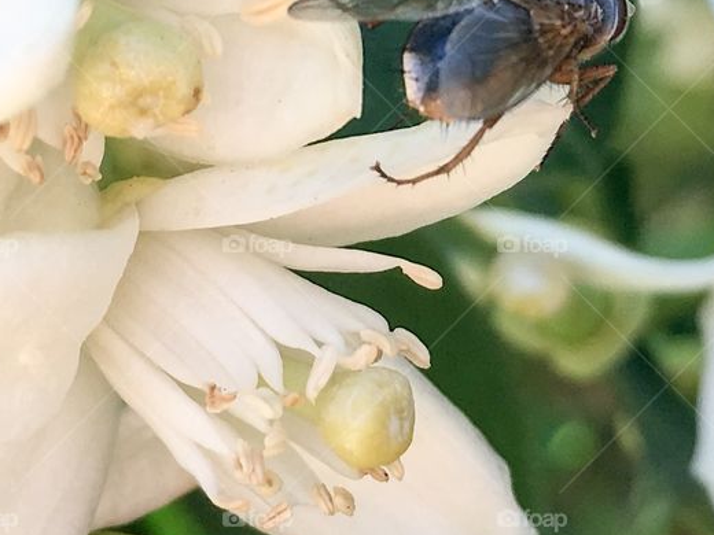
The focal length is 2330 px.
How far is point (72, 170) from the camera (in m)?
0.078
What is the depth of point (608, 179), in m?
0.109
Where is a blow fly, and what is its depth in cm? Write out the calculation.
Position in the image: (490, 39)
Edge pixels: (293, 14), (625, 28)
Apparent size = sqrt((625 - 293)**2 + (28 - 14)**2) = 332 px
Actual size ~ 1.3 cm
Depth = focal length * actual size / apparent size = 2330 * 1.3 / 332 = 9.1 cm
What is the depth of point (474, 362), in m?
0.101
